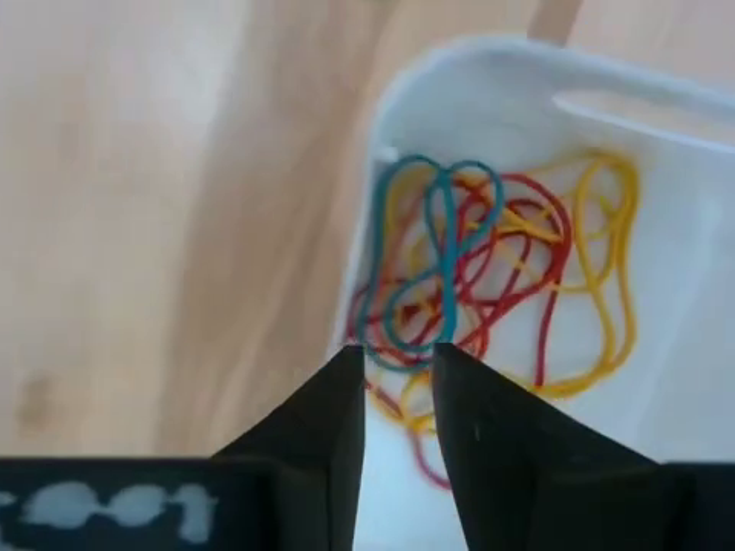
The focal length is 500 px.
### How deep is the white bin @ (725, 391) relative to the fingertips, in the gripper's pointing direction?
7.0 cm

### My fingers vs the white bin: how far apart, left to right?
right 13.3 cm

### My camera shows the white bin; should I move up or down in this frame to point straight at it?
down

